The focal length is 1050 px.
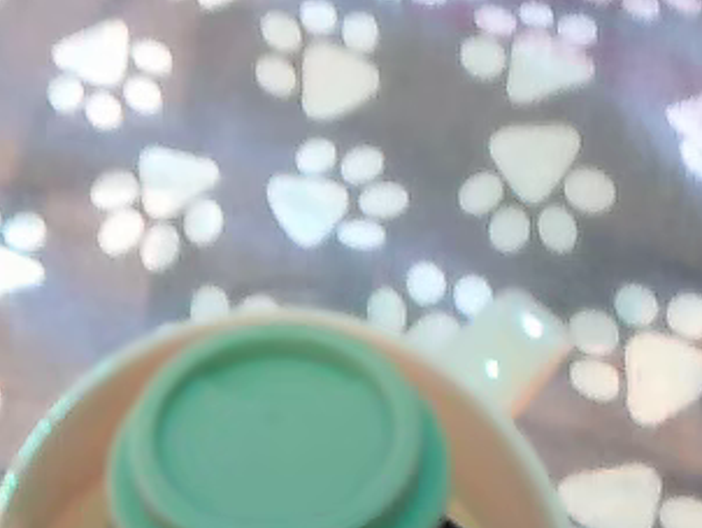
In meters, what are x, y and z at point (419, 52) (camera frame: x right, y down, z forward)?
(0.017, -0.052, 0.265)

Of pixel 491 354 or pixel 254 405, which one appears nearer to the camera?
pixel 254 405

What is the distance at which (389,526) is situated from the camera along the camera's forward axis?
0.10 metres

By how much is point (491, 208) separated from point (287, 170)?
0.05 meters

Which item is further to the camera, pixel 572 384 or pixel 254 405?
pixel 572 384

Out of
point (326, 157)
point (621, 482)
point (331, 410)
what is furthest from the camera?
point (326, 157)

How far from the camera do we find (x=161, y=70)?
0.862 feet

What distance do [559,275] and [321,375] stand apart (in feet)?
0.47

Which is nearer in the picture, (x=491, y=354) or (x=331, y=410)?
(x=331, y=410)

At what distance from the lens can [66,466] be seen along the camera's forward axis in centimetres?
14.8

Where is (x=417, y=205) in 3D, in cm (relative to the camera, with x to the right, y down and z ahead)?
(1.5, -1.4, 25.0)

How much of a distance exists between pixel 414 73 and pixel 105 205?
0.269ft

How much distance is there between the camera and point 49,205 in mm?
246

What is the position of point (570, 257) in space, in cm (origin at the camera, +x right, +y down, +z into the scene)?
(4.9, -0.1, 24.6)

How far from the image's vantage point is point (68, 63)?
0.860ft

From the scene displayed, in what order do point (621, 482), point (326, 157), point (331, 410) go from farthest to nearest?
point (326, 157), point (621, 482), point (331, 410)

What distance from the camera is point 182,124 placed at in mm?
257

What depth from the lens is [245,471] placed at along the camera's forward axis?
9.9cm

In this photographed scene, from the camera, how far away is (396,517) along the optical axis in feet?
0.32

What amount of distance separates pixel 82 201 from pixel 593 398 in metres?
0.12

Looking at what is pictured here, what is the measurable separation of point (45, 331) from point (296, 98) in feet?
0.27

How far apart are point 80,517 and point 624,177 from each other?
0.16 meters

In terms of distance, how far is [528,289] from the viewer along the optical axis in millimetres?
243
